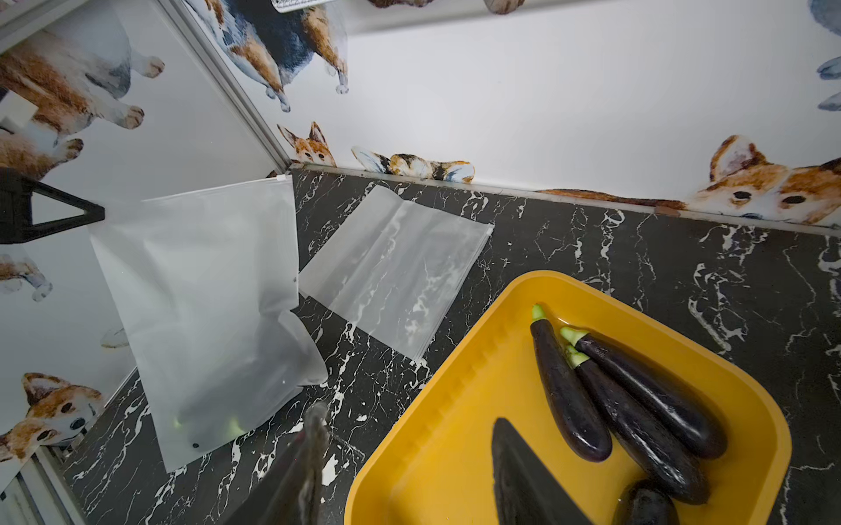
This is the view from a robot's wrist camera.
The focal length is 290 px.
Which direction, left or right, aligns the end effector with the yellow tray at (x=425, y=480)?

Right

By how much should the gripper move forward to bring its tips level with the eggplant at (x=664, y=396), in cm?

14 cm

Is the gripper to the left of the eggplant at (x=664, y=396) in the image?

Yes

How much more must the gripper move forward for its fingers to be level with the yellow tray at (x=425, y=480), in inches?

5 in

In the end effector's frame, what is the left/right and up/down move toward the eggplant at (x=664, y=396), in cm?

25 cm right, then 15 cm down

